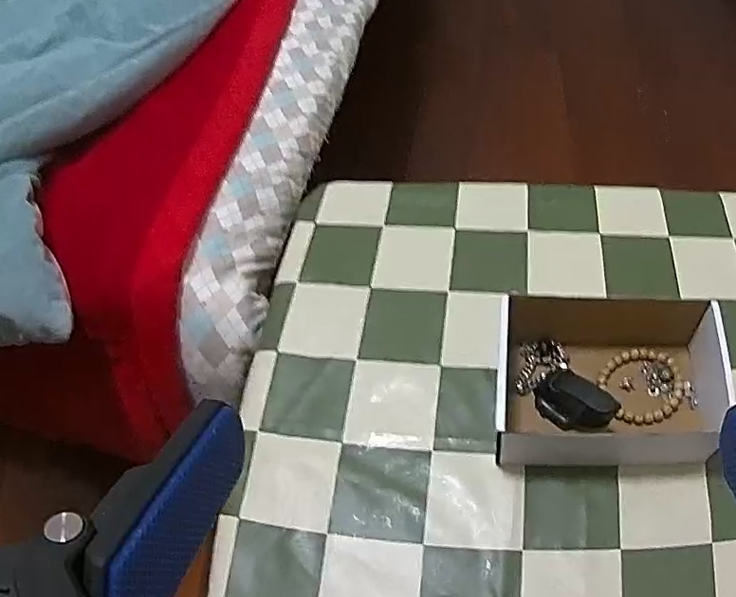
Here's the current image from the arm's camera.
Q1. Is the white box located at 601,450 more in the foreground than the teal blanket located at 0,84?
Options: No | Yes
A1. Yes

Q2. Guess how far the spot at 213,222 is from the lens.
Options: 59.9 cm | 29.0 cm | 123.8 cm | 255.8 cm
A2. 59.9 cm

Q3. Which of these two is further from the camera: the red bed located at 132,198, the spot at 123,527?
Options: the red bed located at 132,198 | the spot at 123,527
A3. the red bed located at 132,198

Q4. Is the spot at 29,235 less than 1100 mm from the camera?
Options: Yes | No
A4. Yes

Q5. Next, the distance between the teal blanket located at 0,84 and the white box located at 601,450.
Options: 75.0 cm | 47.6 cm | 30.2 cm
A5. 75.0 cm

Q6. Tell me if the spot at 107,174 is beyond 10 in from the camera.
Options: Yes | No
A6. Yes

